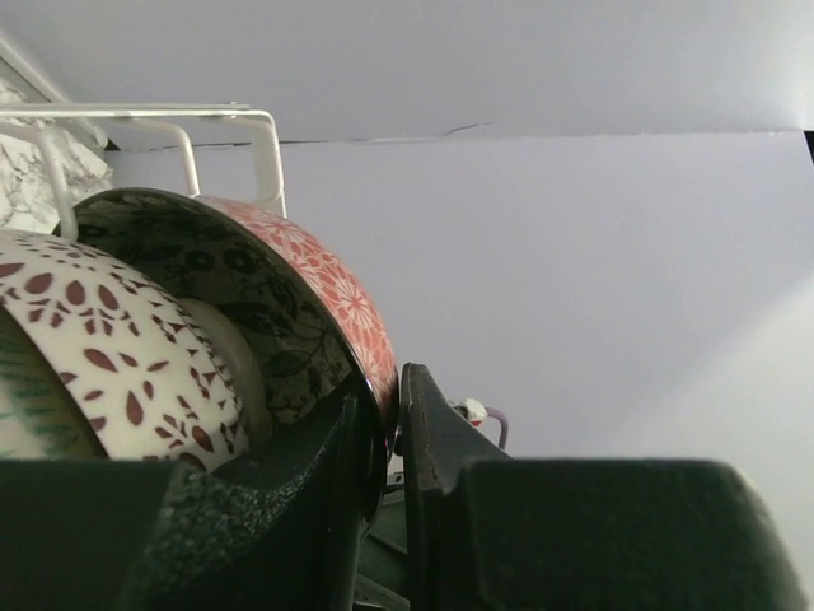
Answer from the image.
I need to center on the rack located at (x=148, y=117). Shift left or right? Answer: Pretty sure it's left.
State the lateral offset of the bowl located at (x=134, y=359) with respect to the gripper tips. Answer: 1.7 inches left.
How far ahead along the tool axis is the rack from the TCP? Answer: The rack is 2.7 inches ahead.
